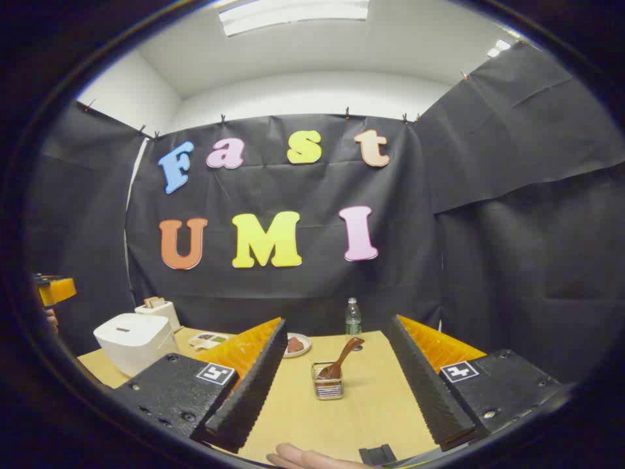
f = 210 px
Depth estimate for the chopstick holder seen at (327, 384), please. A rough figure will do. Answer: 39 centimetres
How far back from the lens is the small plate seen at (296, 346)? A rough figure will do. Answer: 73 centimetres
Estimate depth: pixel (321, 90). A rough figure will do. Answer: 131 centimetres
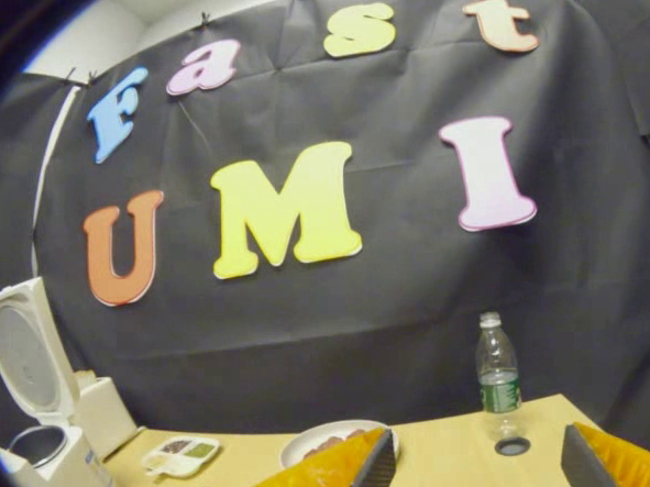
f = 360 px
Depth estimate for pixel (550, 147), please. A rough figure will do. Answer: 66 centimetres
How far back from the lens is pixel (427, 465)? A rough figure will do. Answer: 41 centimetres
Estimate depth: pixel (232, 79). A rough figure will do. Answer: 86 centimetres
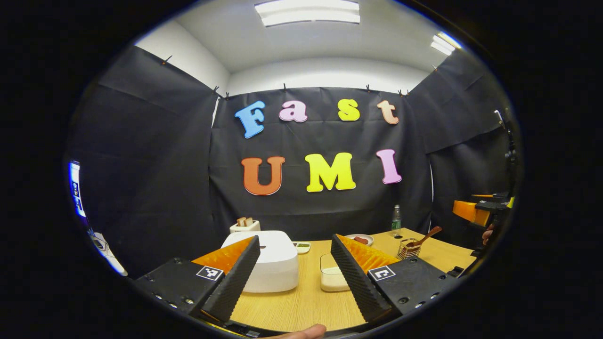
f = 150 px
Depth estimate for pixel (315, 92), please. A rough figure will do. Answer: 105 centimetres
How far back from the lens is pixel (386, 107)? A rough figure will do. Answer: 99 centimetres
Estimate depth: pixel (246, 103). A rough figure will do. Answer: 105 centimetres
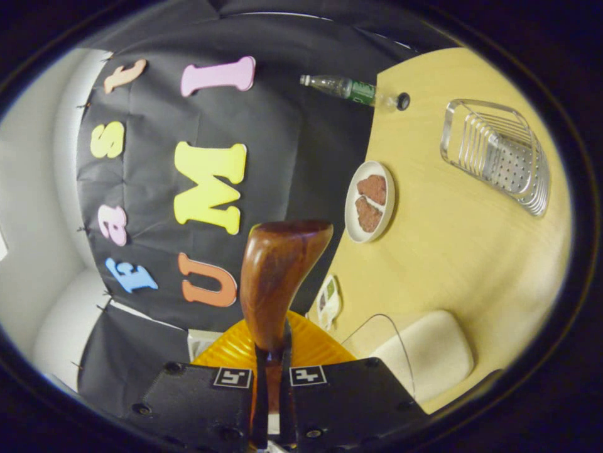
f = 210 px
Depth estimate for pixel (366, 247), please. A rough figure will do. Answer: 51 centimetres
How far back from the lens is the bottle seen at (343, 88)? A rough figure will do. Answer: 34 centimetres
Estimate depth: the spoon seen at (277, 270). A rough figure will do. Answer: 8 centimetres
